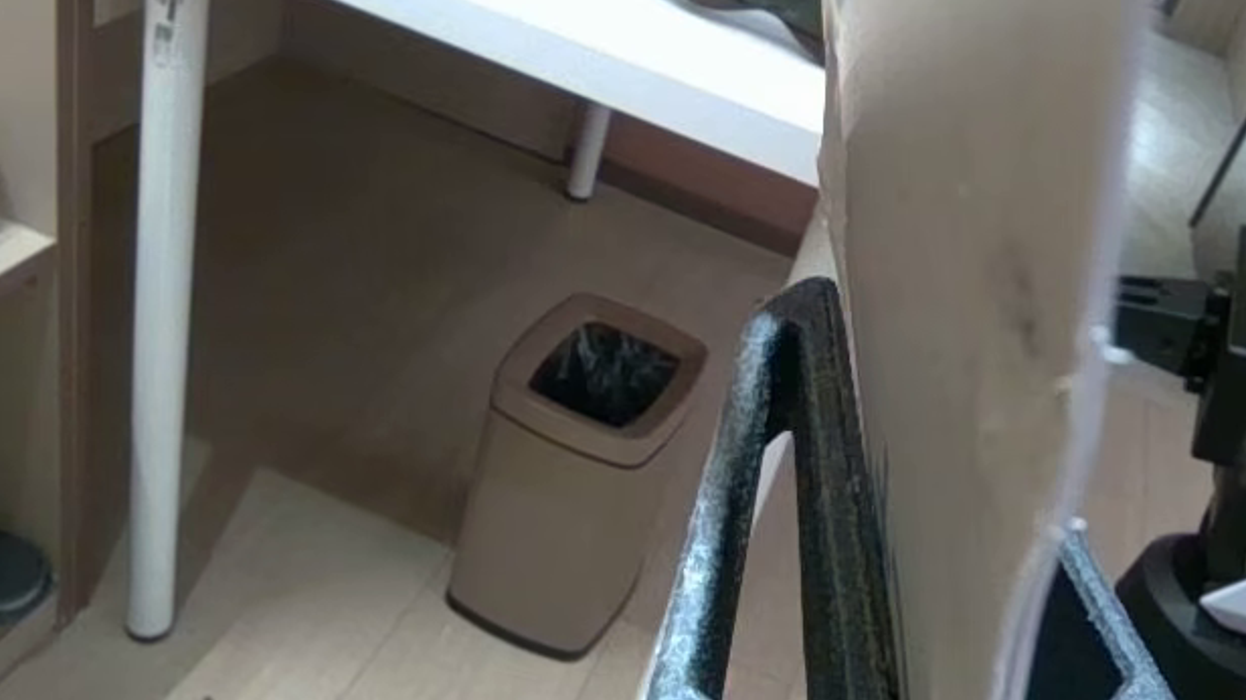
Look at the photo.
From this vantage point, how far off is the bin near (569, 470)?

~117.7 cm

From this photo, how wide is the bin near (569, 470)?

~17.3 cm

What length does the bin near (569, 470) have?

~35.4 cm

